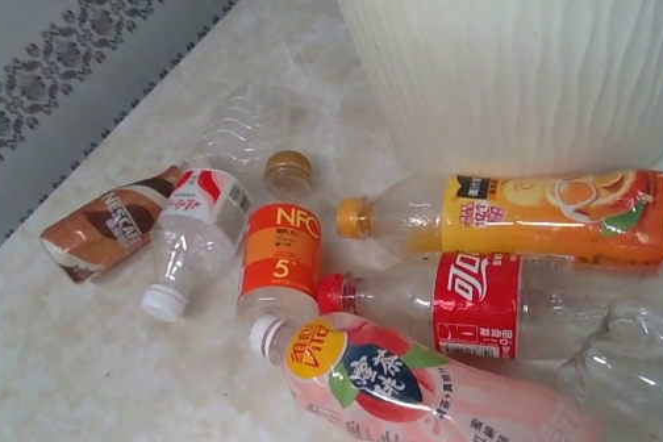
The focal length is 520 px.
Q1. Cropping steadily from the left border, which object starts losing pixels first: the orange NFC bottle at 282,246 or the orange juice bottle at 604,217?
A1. the orange NFC bottle

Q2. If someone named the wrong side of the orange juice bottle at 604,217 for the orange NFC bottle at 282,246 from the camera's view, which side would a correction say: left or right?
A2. left

